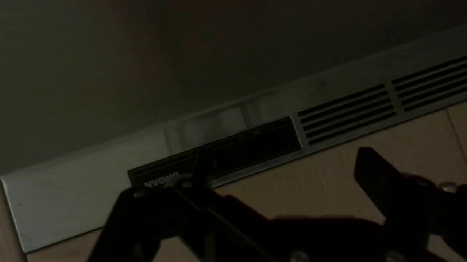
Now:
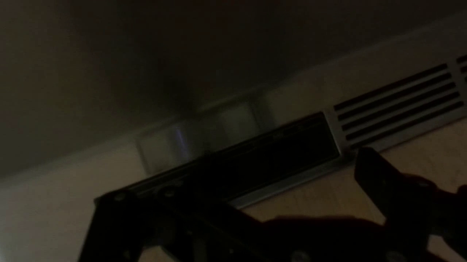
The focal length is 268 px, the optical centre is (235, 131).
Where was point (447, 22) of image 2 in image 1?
[386, 53]
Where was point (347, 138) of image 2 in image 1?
[307, 136]
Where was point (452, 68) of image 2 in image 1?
[389, 88]
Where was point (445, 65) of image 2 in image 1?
[383, 85]
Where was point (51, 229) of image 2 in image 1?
[99, 189]
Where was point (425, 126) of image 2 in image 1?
[367, 129]
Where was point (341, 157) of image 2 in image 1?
[302, 149]
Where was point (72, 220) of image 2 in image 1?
[113, 184]
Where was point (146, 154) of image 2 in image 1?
[164, 141]
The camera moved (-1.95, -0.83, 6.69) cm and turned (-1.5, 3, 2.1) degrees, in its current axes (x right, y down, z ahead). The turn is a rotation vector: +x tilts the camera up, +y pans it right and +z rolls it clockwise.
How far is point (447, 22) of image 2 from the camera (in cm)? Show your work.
Match in image 1: (386, 53)
Lens distortion: small
Corrected for the turn = (386, 53) rotated by (1.5, -3, -2.1) degrees = (366, 42)
Parallax in x = 366 - 447 = -81 px
Pixels from centre = 366 - 235 = 131 px
Depth = (focal length * move right - pixels from centre * move ahead) / parallax = (268 * (-1.95) - 131 * 6.69) / (-81) = (-522.6 - 876.39) / (-81) = -1398.99 / (-81) = 17.3 cm
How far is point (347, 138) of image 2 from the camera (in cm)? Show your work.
Match in image 1: (307, 136)
Lens distortion: small
Corrected for the turn = (307, 136) rotated by (1.5, -3, -2.1) degrees = (292, 127)
Parallax in x = 292 - 347 = -55 px
Pixels from centre = 292 - 235 = 57 px
Depth = (focal length * move right - pixels from centre * move ahead) / parallax = (268 * (-1.95) - 57 * 6.69) / (-55) = (-522.6 - 381.33) / (-55) = -903.93 / (-55) = 16.4 cm
